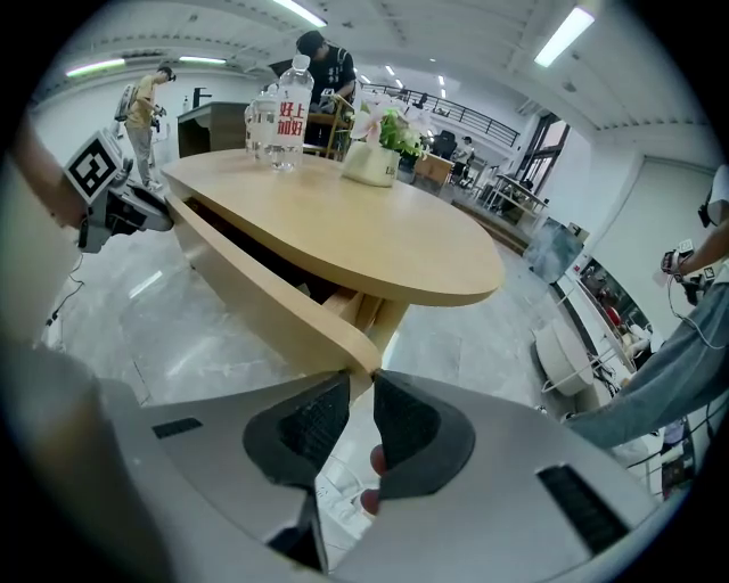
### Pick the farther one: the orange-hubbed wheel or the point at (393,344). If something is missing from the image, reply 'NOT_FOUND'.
NOT_FOUND

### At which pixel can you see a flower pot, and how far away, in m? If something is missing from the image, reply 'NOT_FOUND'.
(374,158), 0.276m

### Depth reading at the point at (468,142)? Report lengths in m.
3.431

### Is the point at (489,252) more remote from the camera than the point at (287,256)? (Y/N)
Y

